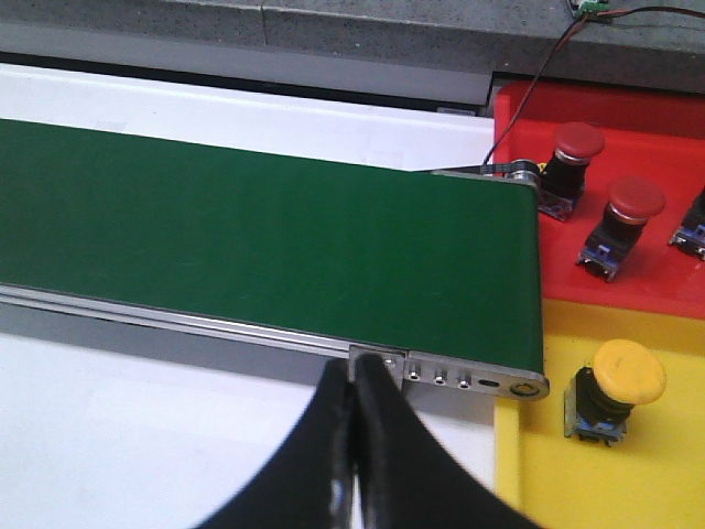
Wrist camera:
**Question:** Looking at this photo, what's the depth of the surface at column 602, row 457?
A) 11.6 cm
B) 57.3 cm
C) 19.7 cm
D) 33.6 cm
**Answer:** D

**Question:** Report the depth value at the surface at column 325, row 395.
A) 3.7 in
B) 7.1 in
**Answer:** A

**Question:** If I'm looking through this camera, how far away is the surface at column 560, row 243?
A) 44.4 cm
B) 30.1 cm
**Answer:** A

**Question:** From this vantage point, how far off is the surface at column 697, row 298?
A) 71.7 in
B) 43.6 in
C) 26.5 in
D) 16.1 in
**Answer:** D

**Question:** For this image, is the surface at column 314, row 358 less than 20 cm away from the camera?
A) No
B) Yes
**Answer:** A

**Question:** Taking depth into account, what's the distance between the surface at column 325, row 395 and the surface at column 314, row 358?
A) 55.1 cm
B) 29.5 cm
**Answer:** B

